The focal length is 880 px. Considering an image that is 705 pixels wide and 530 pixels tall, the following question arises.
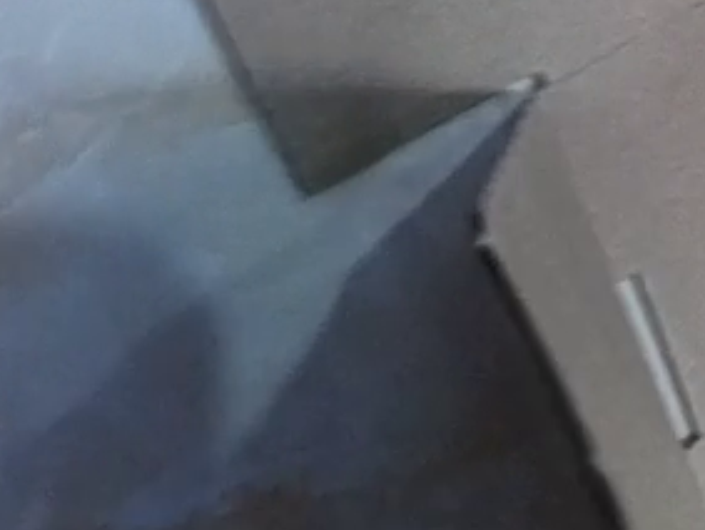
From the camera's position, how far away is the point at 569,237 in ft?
0.39

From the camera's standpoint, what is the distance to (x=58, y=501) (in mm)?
89

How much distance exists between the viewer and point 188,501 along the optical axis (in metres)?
0.10

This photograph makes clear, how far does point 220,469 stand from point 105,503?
0.045ft

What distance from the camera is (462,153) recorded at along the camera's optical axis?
113 mm

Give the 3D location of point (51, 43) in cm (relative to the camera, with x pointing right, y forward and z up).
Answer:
(-3.3, 9.0, 2.4)

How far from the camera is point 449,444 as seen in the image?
11.1cm

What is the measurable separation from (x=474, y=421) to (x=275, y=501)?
0.03m

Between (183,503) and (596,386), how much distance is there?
61 millimetres

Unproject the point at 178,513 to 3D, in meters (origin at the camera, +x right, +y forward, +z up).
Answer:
(-0.020, 0.095, -0.028)

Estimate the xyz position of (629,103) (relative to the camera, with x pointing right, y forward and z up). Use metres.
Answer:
(0.041, 0.126, 0.025)

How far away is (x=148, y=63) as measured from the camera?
9.5 centimetres

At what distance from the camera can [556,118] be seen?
12.0 centimetres

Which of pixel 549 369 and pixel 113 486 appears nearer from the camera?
pixel 113 486

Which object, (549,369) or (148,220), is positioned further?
(549,369)

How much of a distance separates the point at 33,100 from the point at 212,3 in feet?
0.08

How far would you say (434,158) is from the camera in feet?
0.36

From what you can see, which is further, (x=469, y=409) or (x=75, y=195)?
(x=469, y=409)

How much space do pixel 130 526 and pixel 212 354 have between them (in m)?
0.02

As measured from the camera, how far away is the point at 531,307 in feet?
0.38

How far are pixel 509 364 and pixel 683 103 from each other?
5.3 centimetres
